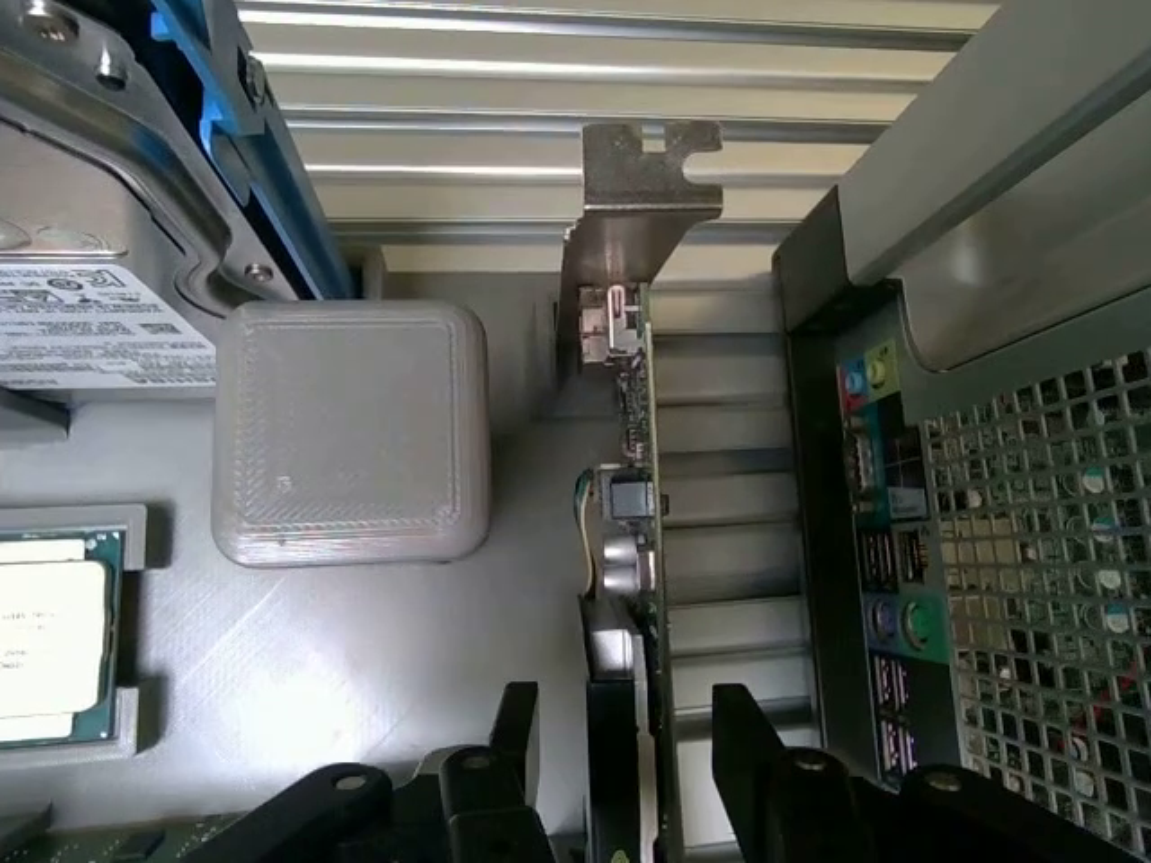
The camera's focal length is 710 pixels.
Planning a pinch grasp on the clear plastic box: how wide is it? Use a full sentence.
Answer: The width of the clear plastic box is 1.1 in.
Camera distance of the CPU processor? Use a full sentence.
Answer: Along the camera's viewing axis, the CPU processor is 7.0 in out.
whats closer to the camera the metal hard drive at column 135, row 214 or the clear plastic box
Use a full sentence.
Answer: Of the metal hard drive at column 135, row 214 and the clear plastic box, the lower depth value goes to the clear plastic box.
